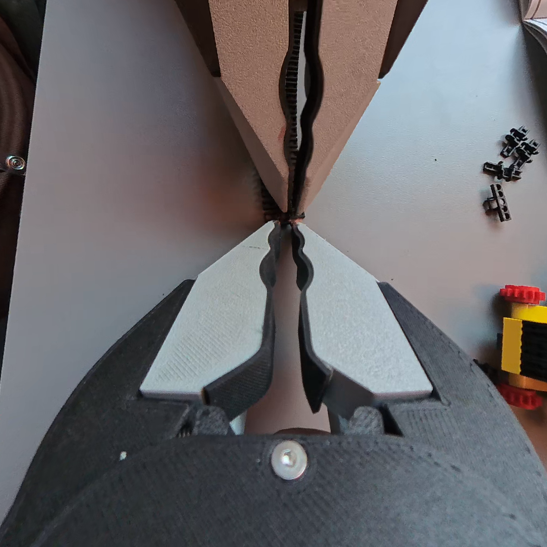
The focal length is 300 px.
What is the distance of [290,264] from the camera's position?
153 mm

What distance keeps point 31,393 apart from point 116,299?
0.055 m

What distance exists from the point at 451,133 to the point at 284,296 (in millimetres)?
130

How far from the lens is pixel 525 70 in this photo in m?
0.160

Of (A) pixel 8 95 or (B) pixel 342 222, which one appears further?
(A) pixel 8 95

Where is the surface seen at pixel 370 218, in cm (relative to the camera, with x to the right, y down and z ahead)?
(5.2, -3.0, 15.5)

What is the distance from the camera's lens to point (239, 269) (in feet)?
0.334

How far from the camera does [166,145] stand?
0.154m

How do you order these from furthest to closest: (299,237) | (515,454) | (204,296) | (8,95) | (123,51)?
(8,95), (123,51), (299,237), (204,296), (515,454)

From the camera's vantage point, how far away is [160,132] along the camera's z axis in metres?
0.154

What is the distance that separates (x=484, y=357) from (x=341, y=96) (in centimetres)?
14.6

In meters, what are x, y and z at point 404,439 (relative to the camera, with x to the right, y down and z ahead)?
(0.023, 0.029, 0.054)

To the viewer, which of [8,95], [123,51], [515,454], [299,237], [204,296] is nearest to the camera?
[515,454]

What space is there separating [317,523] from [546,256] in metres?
0.187

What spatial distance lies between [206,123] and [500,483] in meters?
0.171

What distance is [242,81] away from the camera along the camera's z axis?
99 millimetres

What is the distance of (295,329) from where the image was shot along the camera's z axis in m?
0.152

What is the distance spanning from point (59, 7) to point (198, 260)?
0.154 metres

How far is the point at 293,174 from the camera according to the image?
0.123 meters

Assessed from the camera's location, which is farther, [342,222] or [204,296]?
[342,222]

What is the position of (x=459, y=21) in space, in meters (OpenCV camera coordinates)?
(0.109, -0.148, 0.160)

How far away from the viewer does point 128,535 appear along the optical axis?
0.045m

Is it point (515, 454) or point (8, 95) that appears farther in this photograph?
point (8, 95)
